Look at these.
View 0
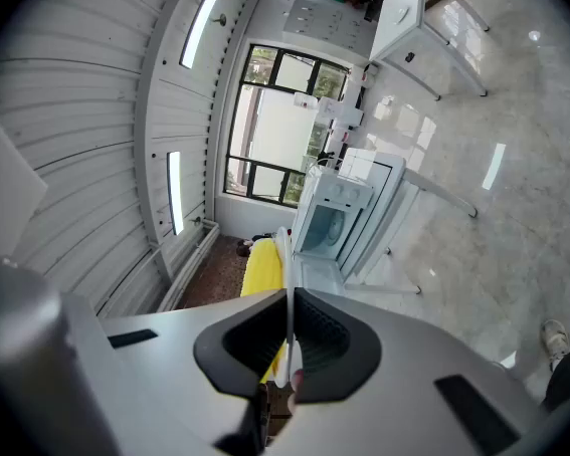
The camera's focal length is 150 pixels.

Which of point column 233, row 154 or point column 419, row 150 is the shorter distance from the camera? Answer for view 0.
Point column 419, row 150
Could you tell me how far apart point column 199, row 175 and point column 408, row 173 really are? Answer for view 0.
3.55 meters
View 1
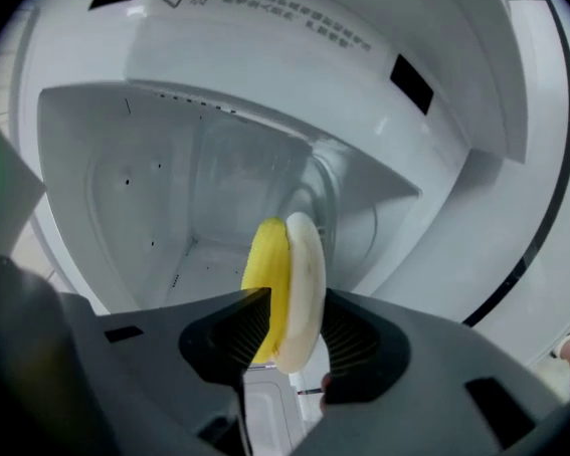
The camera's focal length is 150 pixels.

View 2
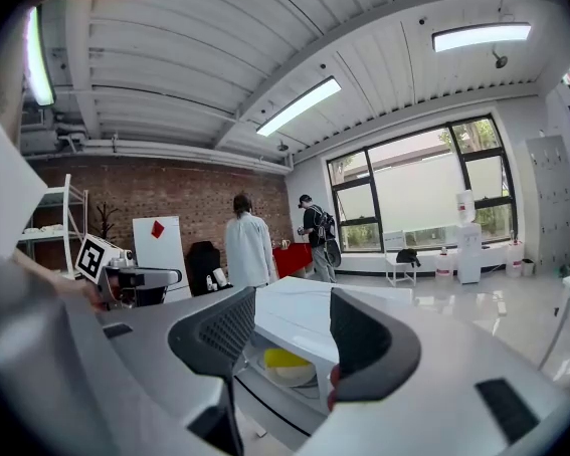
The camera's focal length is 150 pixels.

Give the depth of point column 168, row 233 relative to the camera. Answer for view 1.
0.26 meters
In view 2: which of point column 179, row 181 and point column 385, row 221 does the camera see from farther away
Point column 385, row 221
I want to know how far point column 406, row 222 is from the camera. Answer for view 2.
2.38 meters
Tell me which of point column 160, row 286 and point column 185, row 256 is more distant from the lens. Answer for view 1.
Point column 185, row 256
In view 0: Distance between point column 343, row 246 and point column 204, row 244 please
3.26 meters
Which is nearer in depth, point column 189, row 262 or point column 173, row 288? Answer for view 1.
Point column 173, row 288
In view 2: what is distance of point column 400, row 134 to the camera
2.10 meters
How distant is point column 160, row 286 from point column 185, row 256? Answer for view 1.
0.10 meters
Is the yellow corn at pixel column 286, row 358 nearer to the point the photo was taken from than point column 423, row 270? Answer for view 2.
Yes
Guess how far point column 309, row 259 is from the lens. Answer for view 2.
3.20 meters
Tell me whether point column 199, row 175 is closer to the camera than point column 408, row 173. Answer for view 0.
No
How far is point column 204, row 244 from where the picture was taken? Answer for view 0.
3.23 meters
